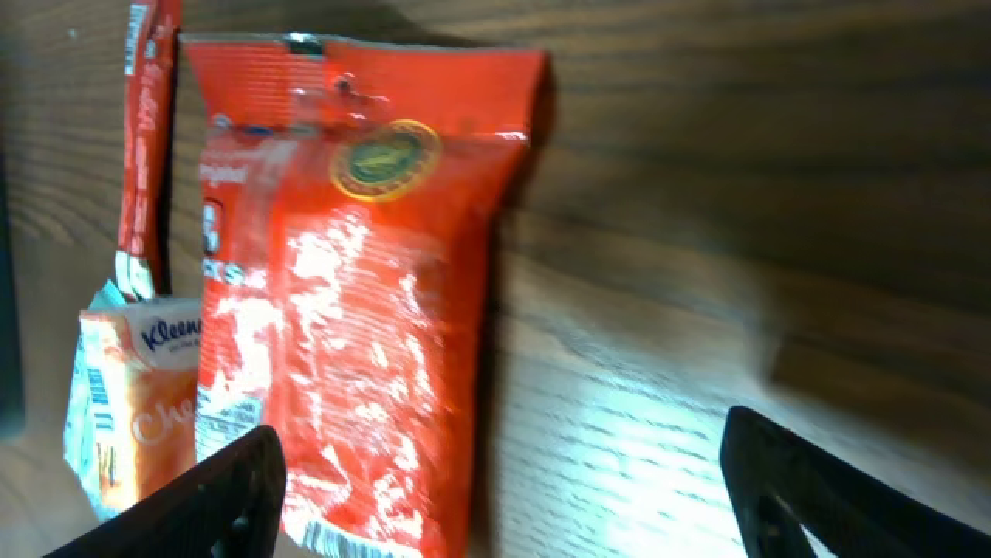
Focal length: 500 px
Horizontal and vertical move so the jaws point at the bag @ (363, 154)?
A) left: 1.3 inches; up: 1.8 inches
B) right: 1.3 inches; up: 1.8 inches
C) left: 1.3 inches; down: 1.8 inches
D) right: 1.3 inches; down: 1.8 inches
A
How far must the end effector move forward until its tips are level with the bag @ (363, 154)?
A) 0.6 inches
B) 2.3 inches
C) 1.1 inches
B
